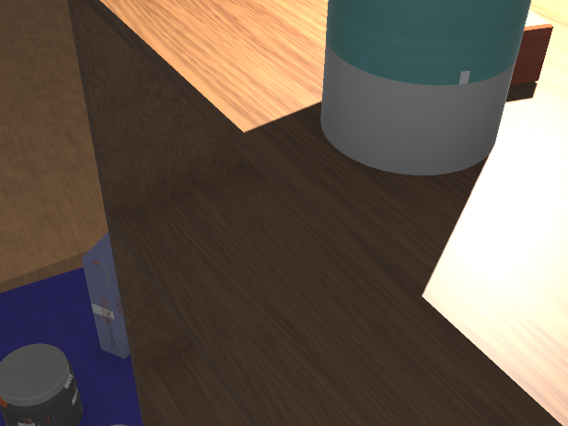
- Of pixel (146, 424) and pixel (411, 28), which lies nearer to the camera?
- pixel (411, 28)
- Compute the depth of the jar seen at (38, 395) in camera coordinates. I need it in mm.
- 800 millimetres
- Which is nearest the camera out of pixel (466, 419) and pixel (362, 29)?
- pixel (362, 29)
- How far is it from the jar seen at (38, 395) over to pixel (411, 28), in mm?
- 697 millimetres
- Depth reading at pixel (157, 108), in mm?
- 533 millimetres
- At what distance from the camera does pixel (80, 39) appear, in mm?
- 470 millimetres
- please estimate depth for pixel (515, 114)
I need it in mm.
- 319 millimetres
